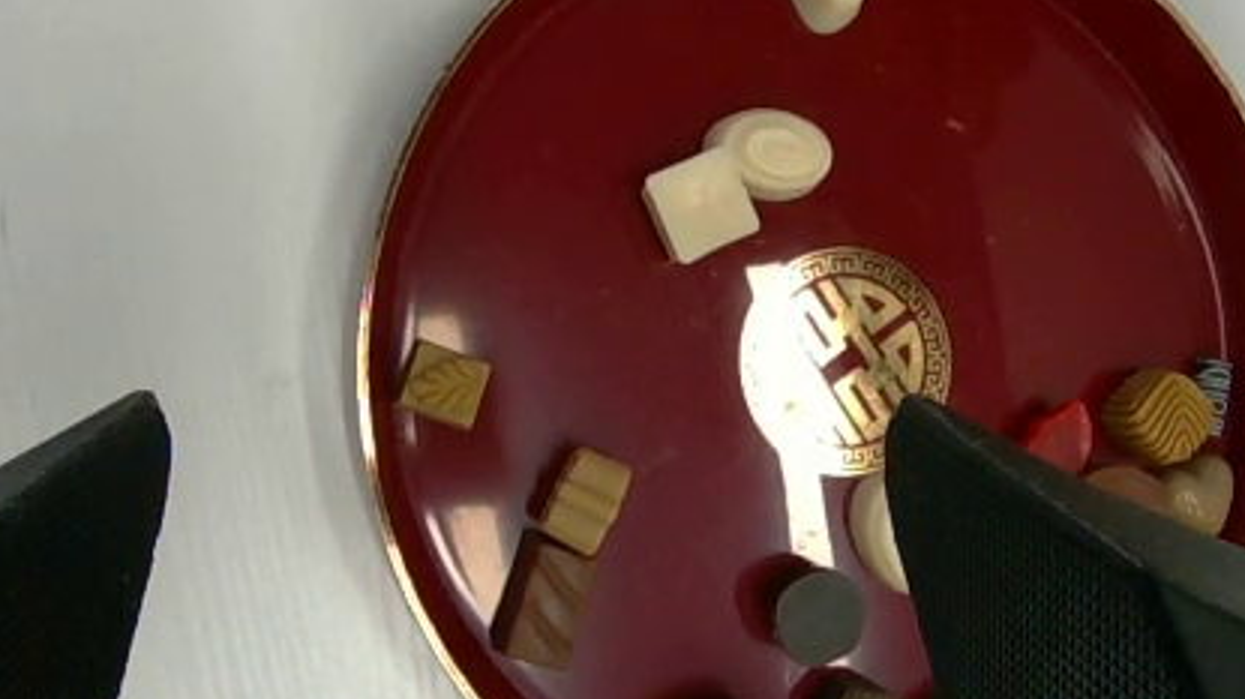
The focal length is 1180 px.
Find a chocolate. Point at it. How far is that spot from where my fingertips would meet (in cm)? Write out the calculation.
Where the fingertips would meet: pixel (525, 430), depth ≈ 14.9 cm
Chocolate: pixel (538, 616), depth ≈ 32.3 cm
Forward = object depth - fingertip depth = 32.3 - 14.9 = 17.4 cm
Right of the fingertips ≈ 0.0 cm
Down from the fingertips ≈ 7.3 cm
Distance = √(forward² + right² + down²) = √(17.4² + 0.0² + 7.3²) = 18.9 cm
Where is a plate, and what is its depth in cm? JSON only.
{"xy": [1045, 217], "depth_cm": 38.0}
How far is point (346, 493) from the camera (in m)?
0.332
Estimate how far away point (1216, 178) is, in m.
0.385
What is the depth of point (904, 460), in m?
0.145
